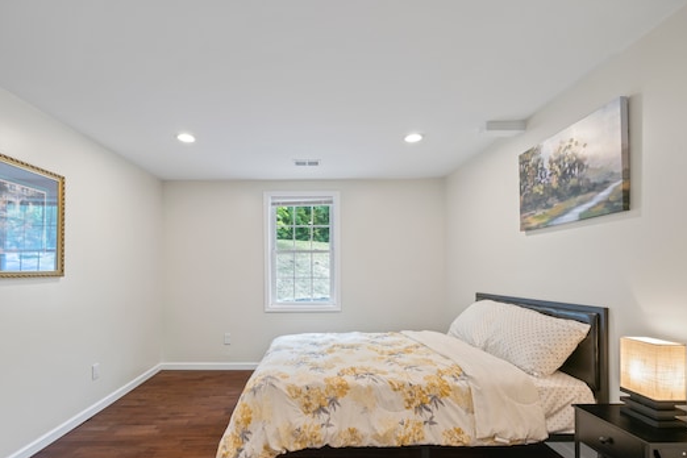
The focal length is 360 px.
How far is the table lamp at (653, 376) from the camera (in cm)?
156.4
